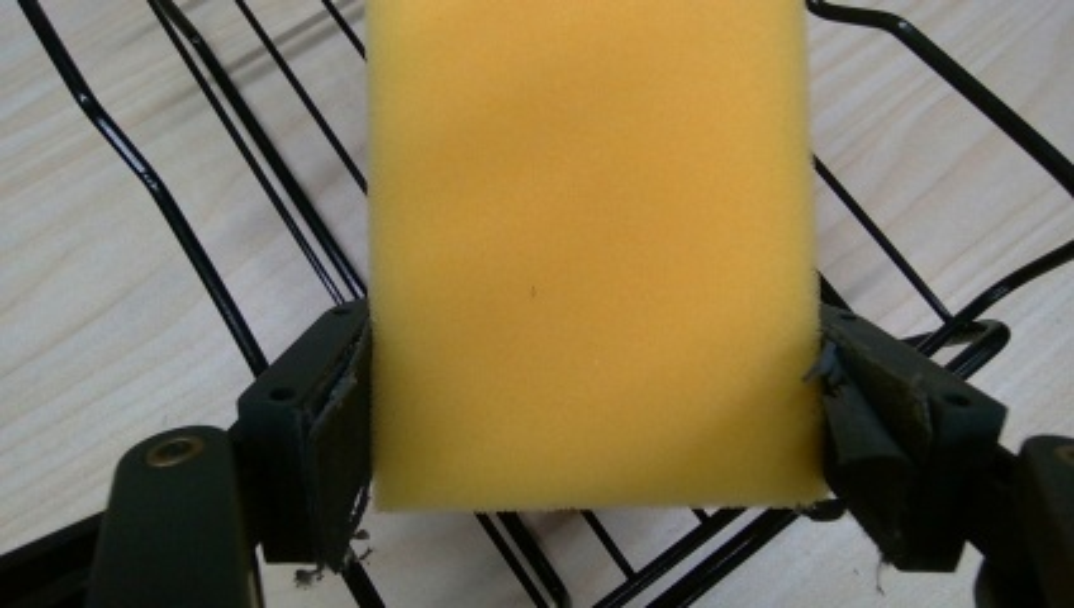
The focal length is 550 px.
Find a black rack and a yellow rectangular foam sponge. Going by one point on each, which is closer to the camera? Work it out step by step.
Black rack: at (963, 323), depth ≈ 11.6 cm
Yellow rectangular foam sponge: at (593, 292), depth ≈ 8.4 cm
Depths: 8.4 < 11.6
Closer to the camera: yellow rectangular foam sponge
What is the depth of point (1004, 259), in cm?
15.4
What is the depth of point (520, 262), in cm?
8.5
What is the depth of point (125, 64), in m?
0.165
